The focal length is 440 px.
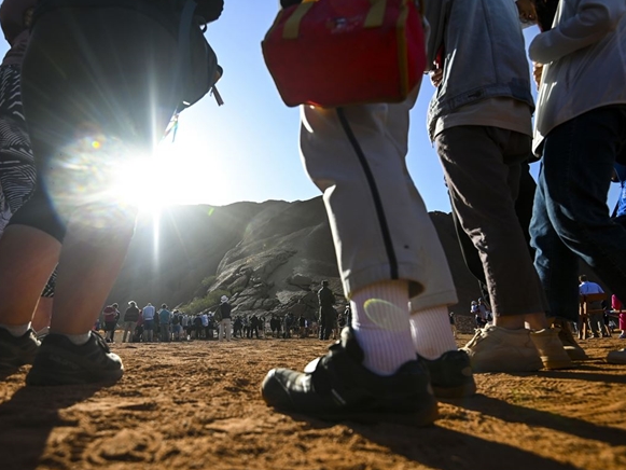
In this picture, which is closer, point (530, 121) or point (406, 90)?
point (406, 90)

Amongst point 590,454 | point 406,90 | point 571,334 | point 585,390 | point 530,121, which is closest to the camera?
point 590,454

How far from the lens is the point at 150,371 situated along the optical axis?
5.35ft

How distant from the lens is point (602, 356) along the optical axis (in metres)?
2.34

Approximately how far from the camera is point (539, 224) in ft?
7.43

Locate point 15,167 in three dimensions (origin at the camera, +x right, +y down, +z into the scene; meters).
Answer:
(-1.47, -0.33, 2.12)

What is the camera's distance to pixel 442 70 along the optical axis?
2.08m

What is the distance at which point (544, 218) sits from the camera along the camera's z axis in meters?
2.24

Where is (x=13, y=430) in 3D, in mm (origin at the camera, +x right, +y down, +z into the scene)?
(-498, 325, 708)

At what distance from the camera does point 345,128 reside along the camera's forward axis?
3.37ft

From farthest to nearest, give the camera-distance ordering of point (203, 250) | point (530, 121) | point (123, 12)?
1. point (203, 250)
2. point (530, 121)
3. point (123, 12)

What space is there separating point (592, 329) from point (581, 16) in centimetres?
1212

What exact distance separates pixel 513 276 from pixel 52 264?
177 cm

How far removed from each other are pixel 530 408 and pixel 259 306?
93.4 feet

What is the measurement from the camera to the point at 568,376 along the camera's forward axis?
151 cm

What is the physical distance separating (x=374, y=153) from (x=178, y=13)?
117 cm

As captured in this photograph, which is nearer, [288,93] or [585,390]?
[288,93]

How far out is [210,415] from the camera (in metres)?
0.87

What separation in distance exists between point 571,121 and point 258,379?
5.31ft

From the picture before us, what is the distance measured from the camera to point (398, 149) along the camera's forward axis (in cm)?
110

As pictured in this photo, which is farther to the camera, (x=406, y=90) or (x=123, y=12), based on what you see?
(x=123, y=12)

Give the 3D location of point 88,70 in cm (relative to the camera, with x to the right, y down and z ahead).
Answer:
(-77, -56, 148)

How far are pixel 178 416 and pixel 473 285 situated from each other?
46851mm
